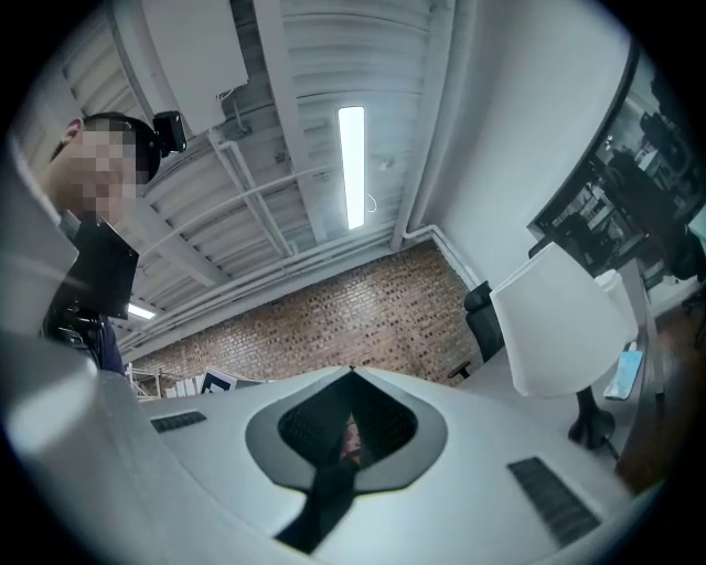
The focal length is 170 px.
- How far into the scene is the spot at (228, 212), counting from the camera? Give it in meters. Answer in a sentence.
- Relative to the camera, the spot at (228, 212) sits at a depth of 1.559 m.
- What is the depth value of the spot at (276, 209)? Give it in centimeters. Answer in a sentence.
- Measured from the camera, the spot at (276, 209) is 180.0 cm away.
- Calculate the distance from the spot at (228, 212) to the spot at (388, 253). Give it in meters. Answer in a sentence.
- A string stretched from the spot at (228, 212) to the spot at (388, 253) would measure 2.295 m.
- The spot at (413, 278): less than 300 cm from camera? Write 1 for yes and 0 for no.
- 1
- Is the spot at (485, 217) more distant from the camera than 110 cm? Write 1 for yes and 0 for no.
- 1
